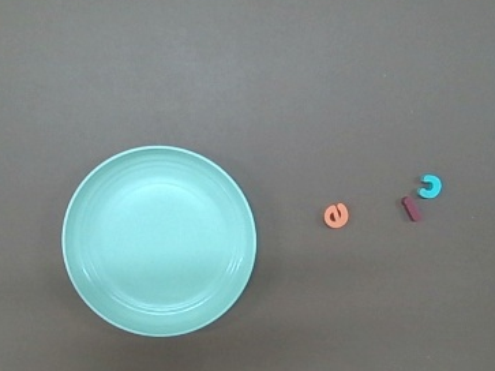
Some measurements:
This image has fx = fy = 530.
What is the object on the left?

A light green plate

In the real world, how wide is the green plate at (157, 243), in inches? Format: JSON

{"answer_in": 7.8}

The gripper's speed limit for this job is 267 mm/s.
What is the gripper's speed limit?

267 mm/s

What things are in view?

A mint green plate, an orange letter e, a dark red bar-shaped piece and a blue c-shaped piece on a grey surface.

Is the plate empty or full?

The plate is empty.

